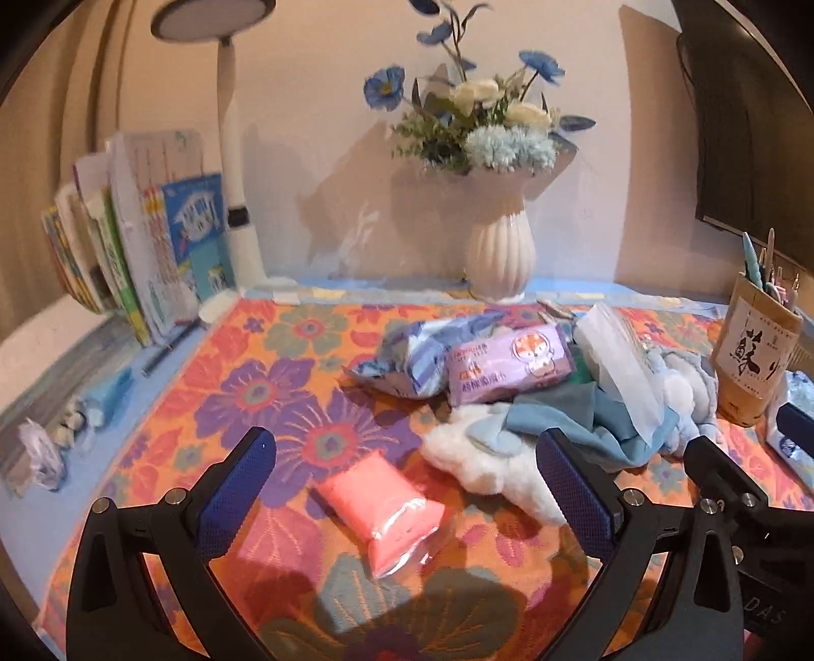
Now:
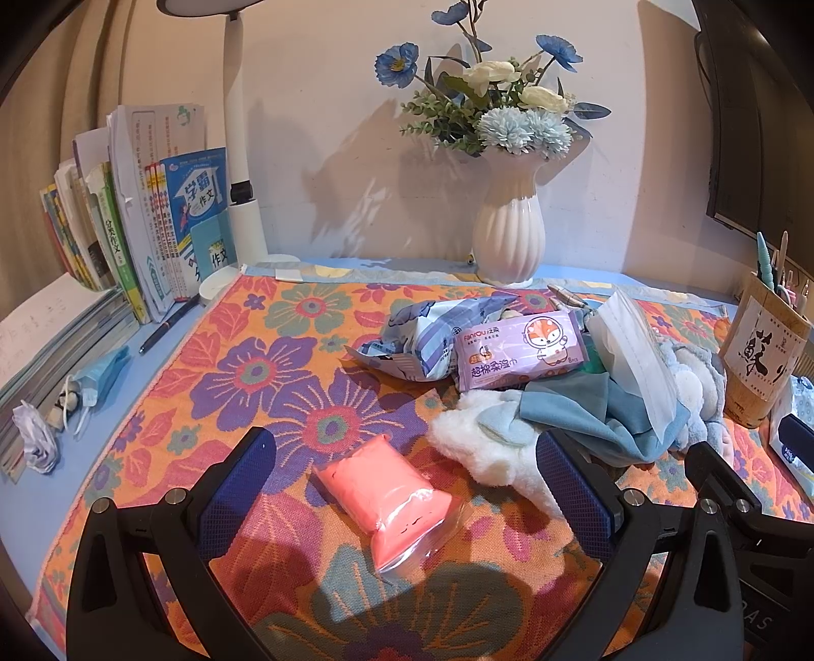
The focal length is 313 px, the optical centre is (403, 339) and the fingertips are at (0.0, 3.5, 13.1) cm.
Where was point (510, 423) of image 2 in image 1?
[498, 435]
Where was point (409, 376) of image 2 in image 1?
[402, 393]
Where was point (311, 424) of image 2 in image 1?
[310, 441]
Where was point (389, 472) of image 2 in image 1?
[385, 484]
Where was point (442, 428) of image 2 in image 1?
[434, 441]
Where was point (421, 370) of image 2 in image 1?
[412, 388]
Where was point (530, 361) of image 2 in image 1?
[518, 375]
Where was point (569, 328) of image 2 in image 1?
[555, 341]
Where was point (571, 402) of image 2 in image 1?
[557, 412]
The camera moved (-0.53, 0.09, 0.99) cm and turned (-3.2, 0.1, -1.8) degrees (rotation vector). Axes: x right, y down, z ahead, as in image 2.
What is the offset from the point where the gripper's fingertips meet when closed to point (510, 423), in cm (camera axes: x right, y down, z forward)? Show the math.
In image 1: (498, 435)
Lens distortion: small
With the camera's turn undone = (498, 435) rotated by (3.2, -0.1, 1.8) degrees = (493, 419)
Parallax in x = 493 − 510 = -17 px
Pixels from centre = 493 − 403 = 90 px
Depth = (focal length × move right − pixels from centre × move ahead) ÷ parallax = (313 × (-0.53) − 90 × 0.99) ÷ (-17) = (-165.89 − 89.1) ÷ (-17) = -254.99 ÷ (-17) = 15.0 cm
Right of the camera ≈ 5.5 cm
Down from the camera ≈ 4.3 cm
Offset = (right, down, depth) − fingertips = (5.5, 4.3, 15.0) − (0.0, 3.5, 13.1) = (5.5, 0.8, 1.9) cm
If I closed now, would that point be between the fingertips? no
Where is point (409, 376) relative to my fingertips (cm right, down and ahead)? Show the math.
In image 1: (402, 393)
Lens distortion: small
With the camera's turn undone = (402, 393) rotated by (3.2, -0.1, 1.8) degrees = (400, 375)
Parallax in x = 400 − 409 = -9 px, too small to triangulate
Estimated depth ≈ 19.6 cm
Right of the camera = (x − centre x) × depth ÷ focal length = (409 − 403) × 19.6 ÷ 313 = 0.4 cm
Down from the camera = (y − centre y) × depth ÷ focal length = (376 − 339) × 19.6 ÷ 313 = 2.3 cm
Offset = (right, down, depth) − fingertips = (0.4, 2.3, 19.6) − (0.0, 3.5, 13.1) = (0.4, -1.2, 6.5) cm
If I closed now, would that point be between the fingertips? no
